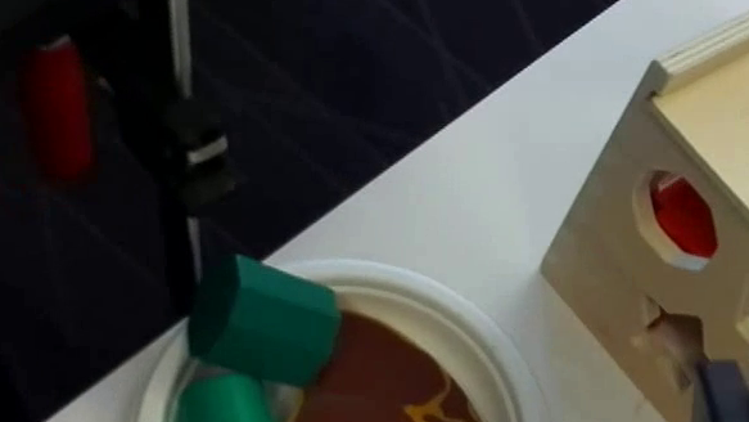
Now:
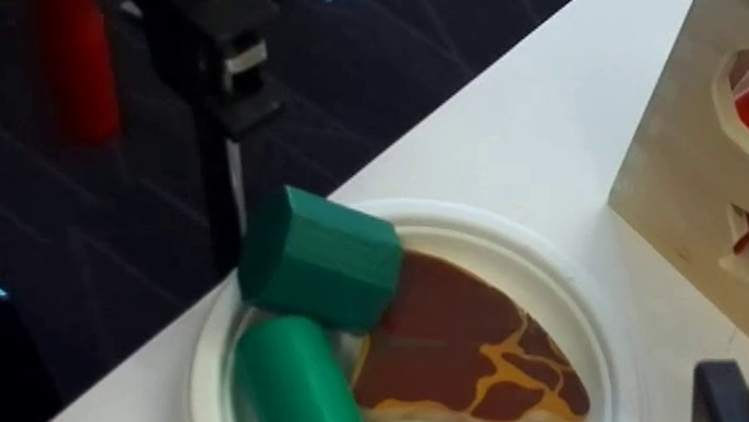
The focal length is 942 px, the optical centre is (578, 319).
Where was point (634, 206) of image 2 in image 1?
[562, 279]
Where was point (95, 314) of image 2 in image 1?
[56, 272]
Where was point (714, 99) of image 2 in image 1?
[634, 205]
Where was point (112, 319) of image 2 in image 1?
[72, 279]
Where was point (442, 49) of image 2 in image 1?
[424, 33]
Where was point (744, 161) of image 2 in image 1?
[656, 261]
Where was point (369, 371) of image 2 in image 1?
out of view
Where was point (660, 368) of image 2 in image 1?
out of view
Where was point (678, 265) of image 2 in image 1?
[597, 335]
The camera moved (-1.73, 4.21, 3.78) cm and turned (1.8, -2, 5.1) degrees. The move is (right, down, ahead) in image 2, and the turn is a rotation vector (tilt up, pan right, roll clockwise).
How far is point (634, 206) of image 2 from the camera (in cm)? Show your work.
Same point in image 1: (562, 279)
Lens distortion: small
Corrected for the turn = (562, 279) rotated by (-1.8, 2, -5.1) degrees = (593, 309)
Disparity in y = 309 - 206 = 103 px
Pixels from centre = 309 - 319 = -10 px
Depth = (focal length * move down - pixels from centre * move ahead) / disparity = (942 * 4.21 - (-10) * 3.78) / 103 = (3965.82 - (-37.8)) / 103 = 4003.62 / 103 = 38.9 cm
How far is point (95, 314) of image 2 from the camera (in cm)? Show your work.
Same point in image 1: (56, 272)
Lens distortion: small
Corrected for the turn = (56, 272) rotated by (-1.8, 2, -5.1) degrees = (98, 346)
Disparity in y = 346 - 314 = 32 px
Pixels from centre = 346 - 319 = 27 px
Depth = (focal length * move down - pixels from centre * move ahead) / disparity = (942 * 4.21 - 27 * 3.78) / 32 = (3965.82 - 102.06) / 32 = 3863.76 / 32 = 120.7 cm
